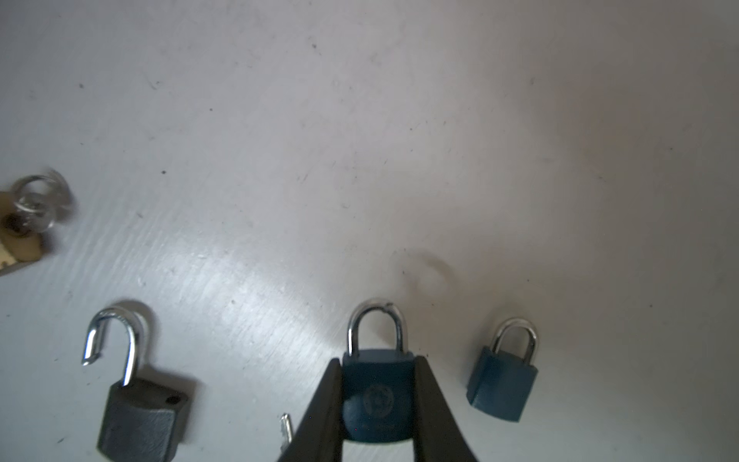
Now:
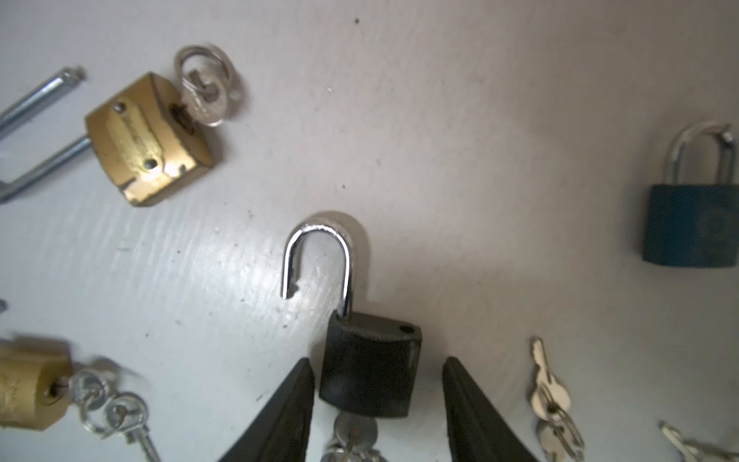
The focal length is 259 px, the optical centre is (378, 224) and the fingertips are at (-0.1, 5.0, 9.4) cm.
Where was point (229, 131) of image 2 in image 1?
[60, 231]
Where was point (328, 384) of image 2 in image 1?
[103, 439]
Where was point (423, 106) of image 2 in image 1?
[208, 236]
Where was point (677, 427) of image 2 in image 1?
out of view
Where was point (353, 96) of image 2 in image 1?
[157, 222]
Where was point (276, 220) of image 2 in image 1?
[90, 301]
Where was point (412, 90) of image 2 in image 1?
[200, 224]
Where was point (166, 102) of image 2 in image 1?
[4, 213]
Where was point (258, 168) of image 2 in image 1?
[80, 262]
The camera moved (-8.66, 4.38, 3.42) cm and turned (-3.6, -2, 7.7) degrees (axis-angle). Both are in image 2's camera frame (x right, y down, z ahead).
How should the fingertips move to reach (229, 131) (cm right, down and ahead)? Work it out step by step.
Same point in image 1: (60, 231)
Lens distortion: small
With the camera's turn undone = (60, 231) rotated by (3.6, 2, -7.7) degrees = (86, 255)
Shift in x = 86 - 229 = -143 px
Pixels from centre = 86 - 378 = -292 px
Depth = (focal length * move right - pixels from centre * move ahead) / shift = (259 * (-8.66) - (-292) * 3.42) / (-143) = (-2242.94 - (-998.64)) / (-143) = -1244.3 / (-143) = 8.7 cm
Right of the camera ≈ -5.0 cm
Down from the camera ≈ -2.9 cm
From the fingertips = (right, down, depth) - fingertips = (-5.0, -2.9, 8.7) - (-0.1, 5.0, 9.4) = (-4.9, -7.9, -0.7) cm
Between the fingers? no
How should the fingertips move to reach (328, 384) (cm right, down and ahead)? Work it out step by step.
Same point in image 1: (103, 439)
Lens distortion: small
With the camera's turn undone = (103, 439) rotated by (3.6, 2, -7.7) degrees = (162, 437)
Shift in x = 162 - 328 = -166 px
Pixels from centre = 162 - 378 = -216 px
Depth = (focal length * move right - pixels from centre * move ahead) / shift = (259 * (-8.66) - (-216) * 3.42) / (-166) = (-2242.94 - (-738.72)) / (-166) = -1504.22 / (-166) = 9.1 cm
Right of the camera ≈ -1.8 cm
Down from the camera ≈ 5.2 cm
From the fingertips = (right, down, depth) - fingertips = (-1.8, 5.2, 9.1) - (-0.1, 5.0, 9.4) = (-1.7, 0.2, -0.3) cm
Between the fingers? yes
